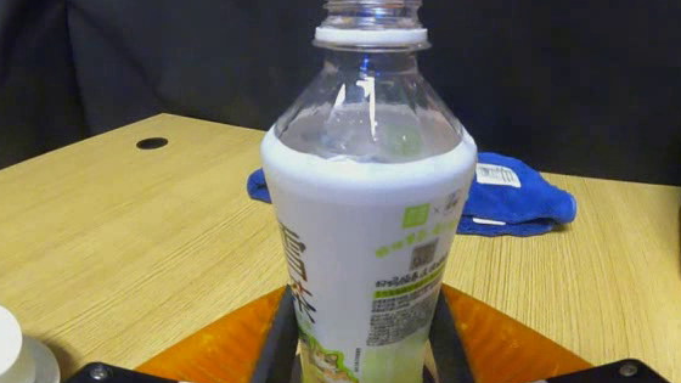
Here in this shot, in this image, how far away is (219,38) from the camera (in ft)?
2.018

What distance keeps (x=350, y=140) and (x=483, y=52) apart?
43.6cm

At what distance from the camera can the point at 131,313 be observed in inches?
10.65

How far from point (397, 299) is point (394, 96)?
61 mm

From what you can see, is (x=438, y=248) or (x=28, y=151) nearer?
(x=438, y=248)

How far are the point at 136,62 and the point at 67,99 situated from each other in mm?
273

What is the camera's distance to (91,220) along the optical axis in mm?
388

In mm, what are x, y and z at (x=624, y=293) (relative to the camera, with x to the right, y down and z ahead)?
(243, 116, 269)

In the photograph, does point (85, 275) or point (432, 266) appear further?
point (85, 275)

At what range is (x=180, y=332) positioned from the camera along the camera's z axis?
25.9cm

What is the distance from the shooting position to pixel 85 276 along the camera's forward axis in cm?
30.2

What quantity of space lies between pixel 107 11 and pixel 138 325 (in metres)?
0.797

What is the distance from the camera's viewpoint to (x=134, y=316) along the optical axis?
267 mm

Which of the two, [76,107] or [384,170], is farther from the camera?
[76,107]

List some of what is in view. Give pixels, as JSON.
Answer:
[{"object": "uncapped water bottle", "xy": [369, 213]}]

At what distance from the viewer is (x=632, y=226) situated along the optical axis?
1.177 ft

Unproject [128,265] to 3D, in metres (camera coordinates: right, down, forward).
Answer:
(-0.197, 0.087, 0.324)

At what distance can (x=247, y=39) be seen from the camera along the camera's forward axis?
592mm
